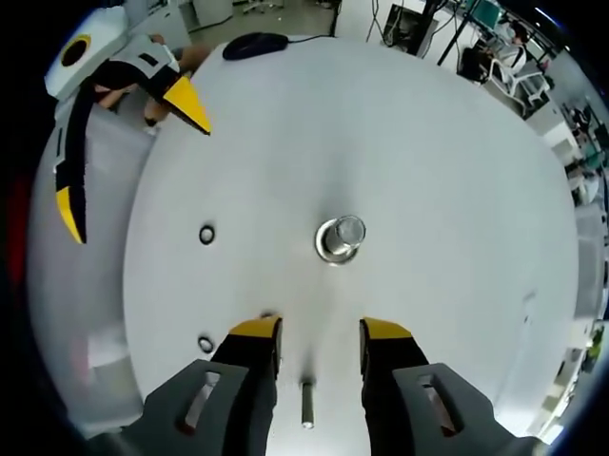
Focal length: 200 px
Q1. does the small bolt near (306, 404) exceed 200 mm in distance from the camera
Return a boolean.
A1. false

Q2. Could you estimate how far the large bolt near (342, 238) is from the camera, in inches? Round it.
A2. Roughly 4 in from the viewpoint.

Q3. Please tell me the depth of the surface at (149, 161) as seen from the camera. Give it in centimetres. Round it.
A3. Depth: 19 cm.

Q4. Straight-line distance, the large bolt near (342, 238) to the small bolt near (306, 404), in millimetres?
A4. I get 135 mm.

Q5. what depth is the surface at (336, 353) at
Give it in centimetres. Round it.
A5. It's 16 cm away.

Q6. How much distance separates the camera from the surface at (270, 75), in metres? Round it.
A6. 0.22 m.

